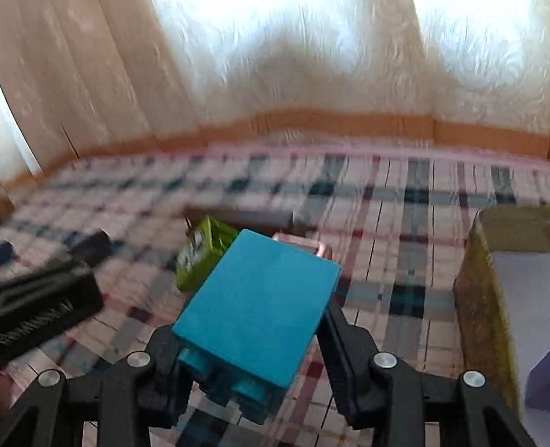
camera depth of the point at (166, 391):
0.066 m
the point at (373, 415) ↔ the point at (13, 283) distance:
0.137 m
point-to-point distance the point at (166, 391)–the point at (388, 266):
0.162 m
proximity winner the point at (365, 262) vs the point at (13, 283):
The point at (13, 283)
Euclidean the point at (88, 12)–the point at (489, 289):
0.504 m
camera depth of the point at (88, 12):
0.293 m
the point at (489, 289)-the point at (388, 266) closer to camera:
The point at (489, 289)
